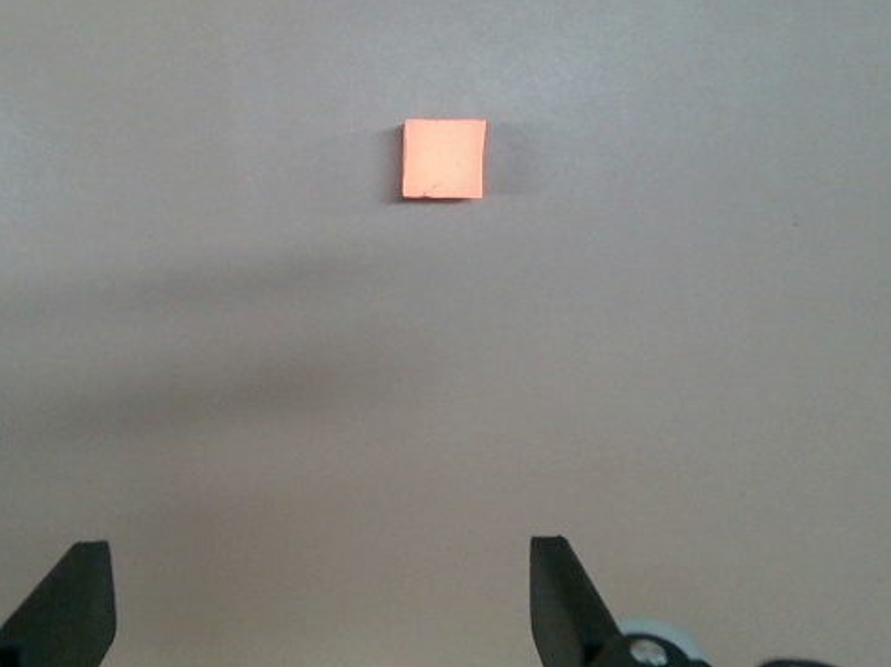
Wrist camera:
Query: What's the z-distance of the orange block near (444, 149) from the camera?
[A] 569 mm
[B] 172 mm
[C] 313 mm
[D] 1034 mm
Result: [A]
Query: Please say whether the orange block near (444, 149) lies to the right of the robot's hand.
[A] Yes
[B] No
Result: [A]
